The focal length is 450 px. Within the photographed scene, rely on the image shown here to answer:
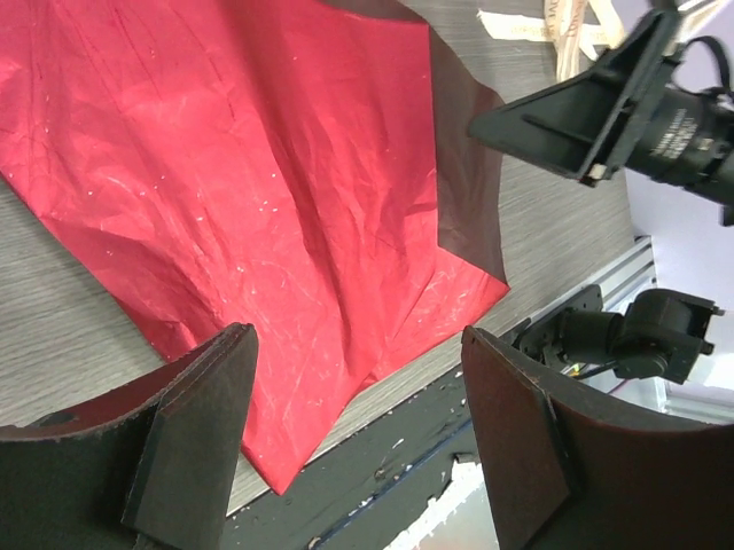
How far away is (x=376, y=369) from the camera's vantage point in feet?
1.174

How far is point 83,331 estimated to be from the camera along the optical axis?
0.241 m

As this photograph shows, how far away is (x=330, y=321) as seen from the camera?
12.00 inches

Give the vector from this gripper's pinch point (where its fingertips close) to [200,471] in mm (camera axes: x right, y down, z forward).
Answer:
(-33, 24, -51)

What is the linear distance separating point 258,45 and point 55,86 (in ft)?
0.401

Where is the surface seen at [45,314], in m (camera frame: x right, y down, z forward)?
(-0.167, 0.019, 0.231)

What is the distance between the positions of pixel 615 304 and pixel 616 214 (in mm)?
131

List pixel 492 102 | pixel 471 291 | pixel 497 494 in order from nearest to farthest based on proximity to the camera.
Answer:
1. pixel 497 494
2. pixel 471 291
3. pixel 492 102

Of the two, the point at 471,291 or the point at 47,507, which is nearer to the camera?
the point at 47,507

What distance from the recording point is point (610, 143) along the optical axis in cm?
28.6

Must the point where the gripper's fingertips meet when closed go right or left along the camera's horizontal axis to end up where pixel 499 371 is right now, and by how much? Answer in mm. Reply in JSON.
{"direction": "right", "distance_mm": 35}

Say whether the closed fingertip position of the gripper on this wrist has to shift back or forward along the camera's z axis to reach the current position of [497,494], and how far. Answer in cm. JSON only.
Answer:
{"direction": "back", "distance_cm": 3.8}

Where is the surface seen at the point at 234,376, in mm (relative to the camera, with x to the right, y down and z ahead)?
(-37, 27, 124)

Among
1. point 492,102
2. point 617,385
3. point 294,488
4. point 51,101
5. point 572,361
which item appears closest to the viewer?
point 51,101

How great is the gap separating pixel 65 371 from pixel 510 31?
516mm

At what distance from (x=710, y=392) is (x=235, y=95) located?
823 millimetres

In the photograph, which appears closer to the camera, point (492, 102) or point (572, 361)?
point (492, 102)

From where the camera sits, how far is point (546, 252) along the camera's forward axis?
53.3 cm

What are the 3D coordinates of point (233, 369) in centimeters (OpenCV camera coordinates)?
(-3.7, 2.5, 12.2)

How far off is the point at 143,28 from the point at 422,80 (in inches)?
7.78

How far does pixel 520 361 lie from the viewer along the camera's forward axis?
0.351 ft

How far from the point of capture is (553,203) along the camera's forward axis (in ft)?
1.784

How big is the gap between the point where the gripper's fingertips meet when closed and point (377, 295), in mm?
181

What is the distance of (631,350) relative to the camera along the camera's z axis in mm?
449

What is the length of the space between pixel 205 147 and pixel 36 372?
0.147 meters

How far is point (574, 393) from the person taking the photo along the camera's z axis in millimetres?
87

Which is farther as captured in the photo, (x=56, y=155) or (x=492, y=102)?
(x=492, y=102)
